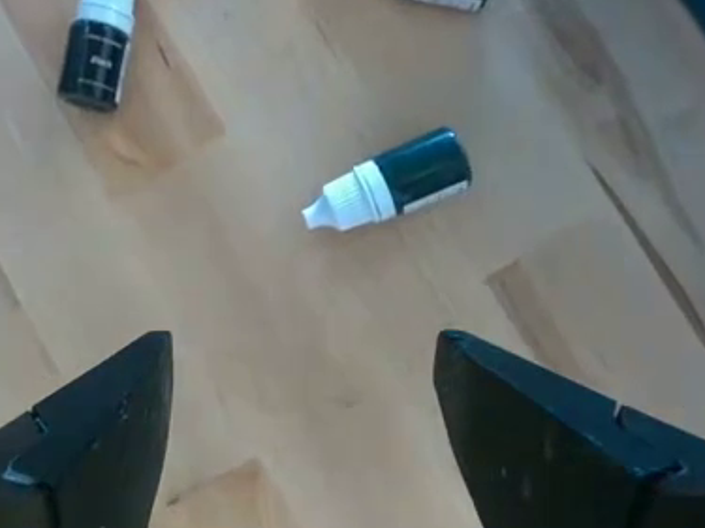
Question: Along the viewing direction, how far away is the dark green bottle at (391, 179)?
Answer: approximately 17.6 centimetres

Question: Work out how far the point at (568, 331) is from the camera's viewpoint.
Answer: approximately 19.1 centimetres

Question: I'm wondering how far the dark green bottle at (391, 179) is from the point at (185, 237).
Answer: approximately 6.6 centimetres

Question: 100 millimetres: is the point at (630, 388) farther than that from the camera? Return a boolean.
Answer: true

